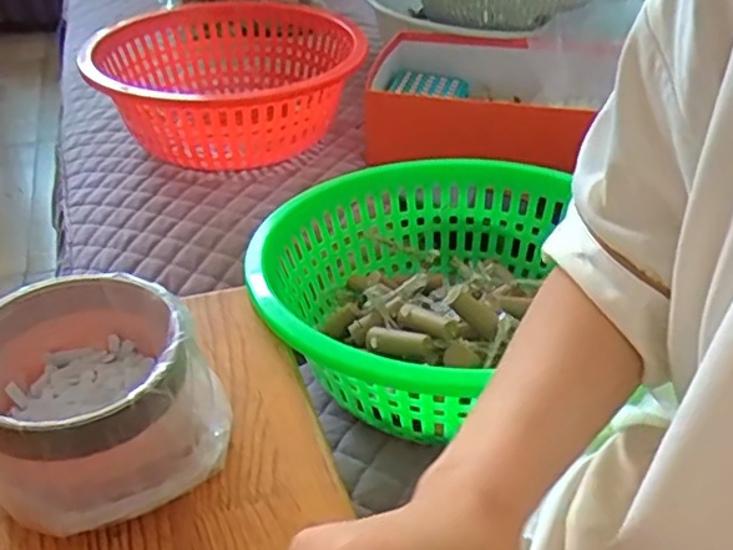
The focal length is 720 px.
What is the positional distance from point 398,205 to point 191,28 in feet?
1.431

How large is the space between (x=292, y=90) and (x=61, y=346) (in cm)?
39.3

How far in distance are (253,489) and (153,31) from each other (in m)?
0.671

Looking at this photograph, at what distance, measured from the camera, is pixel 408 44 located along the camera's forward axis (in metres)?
0.899

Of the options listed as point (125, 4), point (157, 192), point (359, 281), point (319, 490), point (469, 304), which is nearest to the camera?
point (319, 490)

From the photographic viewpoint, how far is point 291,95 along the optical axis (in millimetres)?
734

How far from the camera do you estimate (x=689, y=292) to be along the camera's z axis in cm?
29.5

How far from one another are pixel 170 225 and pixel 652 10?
556 mm

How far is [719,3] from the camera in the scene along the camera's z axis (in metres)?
0.248

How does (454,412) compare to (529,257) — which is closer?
(454,412)

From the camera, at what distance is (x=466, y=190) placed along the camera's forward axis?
2.275ft

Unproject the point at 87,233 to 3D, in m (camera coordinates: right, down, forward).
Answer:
(-0.298, -0.044, 0.765)

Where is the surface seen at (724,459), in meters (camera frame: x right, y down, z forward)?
(0.118, 0.061, 0.240)

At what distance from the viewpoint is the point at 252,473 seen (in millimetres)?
415

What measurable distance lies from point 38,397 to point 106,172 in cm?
48.0

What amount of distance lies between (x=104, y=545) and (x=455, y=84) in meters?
0.691

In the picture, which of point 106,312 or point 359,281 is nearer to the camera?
point 106,312

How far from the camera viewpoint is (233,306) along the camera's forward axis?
0.523 meters

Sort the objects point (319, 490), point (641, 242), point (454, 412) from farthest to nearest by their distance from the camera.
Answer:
point (454, 412) > point (319, 490) > point (641, 242)

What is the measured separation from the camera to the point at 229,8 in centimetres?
94.5

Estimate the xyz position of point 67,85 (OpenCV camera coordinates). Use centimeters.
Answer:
(-45.8, -29.1, 110.2)

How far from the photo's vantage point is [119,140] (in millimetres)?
893

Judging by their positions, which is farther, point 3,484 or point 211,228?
point 211,228
